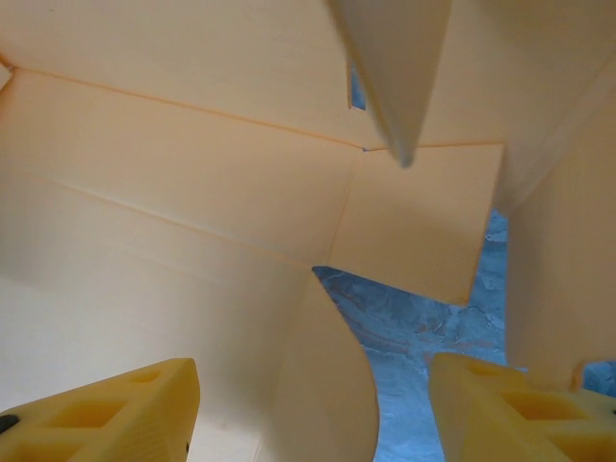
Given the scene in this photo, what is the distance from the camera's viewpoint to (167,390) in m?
0.078

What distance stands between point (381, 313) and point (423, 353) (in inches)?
1.01

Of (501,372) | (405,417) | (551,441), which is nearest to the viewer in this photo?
(551,441)

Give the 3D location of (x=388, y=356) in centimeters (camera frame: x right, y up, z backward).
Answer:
(3.7, -5.9, -17.5)

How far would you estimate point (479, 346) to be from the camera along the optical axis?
0.550 feet

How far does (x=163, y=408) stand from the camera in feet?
0.246

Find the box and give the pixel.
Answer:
[173,173]

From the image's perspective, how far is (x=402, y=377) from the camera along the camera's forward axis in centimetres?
17.3

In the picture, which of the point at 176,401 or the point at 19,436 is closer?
the point at 19,436

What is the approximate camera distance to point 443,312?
173 mm

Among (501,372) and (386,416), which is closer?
(501,372)

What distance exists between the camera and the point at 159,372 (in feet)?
0.273

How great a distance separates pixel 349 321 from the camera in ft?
0.596

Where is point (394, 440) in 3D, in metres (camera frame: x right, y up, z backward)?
(0.039, -0.095, -0.170)

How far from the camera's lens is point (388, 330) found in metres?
0.177

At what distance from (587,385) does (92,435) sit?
18.2 cm

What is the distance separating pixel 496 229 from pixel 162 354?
14.9 centimetres
